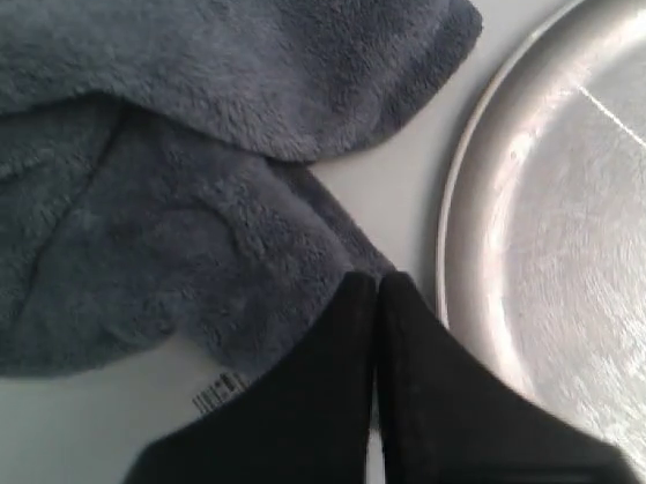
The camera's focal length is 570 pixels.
<question>Does dragging the towel at [172, 103] leftward take it away from the middle of the image?</question>
<answer>yes</answer>
<question>Which side border of the image, left or right, has less space between it and the plate at [601, 217]?</question>
<answer>right</answer>
